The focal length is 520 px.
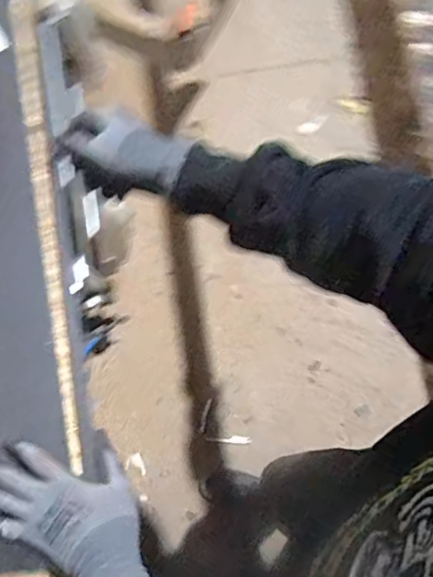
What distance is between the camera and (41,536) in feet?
1.457

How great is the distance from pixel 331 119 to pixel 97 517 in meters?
1.634

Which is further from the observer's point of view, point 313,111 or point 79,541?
point 313,111

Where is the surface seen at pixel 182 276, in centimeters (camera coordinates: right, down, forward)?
(-10.9, -2.3, 151.4)

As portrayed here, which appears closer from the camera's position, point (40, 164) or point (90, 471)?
point (90, 471)

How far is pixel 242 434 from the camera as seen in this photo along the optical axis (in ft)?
4.901

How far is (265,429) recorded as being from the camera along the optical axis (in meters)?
1.514

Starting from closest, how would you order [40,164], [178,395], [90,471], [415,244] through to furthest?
[415,244], [90,471], [40,164], [178,395]

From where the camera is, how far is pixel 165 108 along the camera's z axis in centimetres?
176.0

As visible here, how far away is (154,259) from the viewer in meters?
1.483

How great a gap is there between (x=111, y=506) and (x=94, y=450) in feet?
0.197

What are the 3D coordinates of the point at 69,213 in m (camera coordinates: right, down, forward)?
(-0.180, -0.086, 0.619)

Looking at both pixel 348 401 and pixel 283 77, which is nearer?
pixel 348 401

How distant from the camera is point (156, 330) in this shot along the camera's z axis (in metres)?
1.489

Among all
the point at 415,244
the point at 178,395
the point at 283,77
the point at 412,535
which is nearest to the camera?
the point at 412,535

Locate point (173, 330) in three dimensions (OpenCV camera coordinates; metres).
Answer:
(-0.133, 0.131, 1.507)

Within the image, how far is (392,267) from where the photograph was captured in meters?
0.428

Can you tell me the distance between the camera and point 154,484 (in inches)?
54.20

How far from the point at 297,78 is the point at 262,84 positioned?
102mm

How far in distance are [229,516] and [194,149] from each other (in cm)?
116.5

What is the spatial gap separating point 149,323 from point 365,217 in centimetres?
109.8

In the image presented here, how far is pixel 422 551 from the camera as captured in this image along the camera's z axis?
290 mm

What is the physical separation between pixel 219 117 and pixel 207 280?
0.589 meters
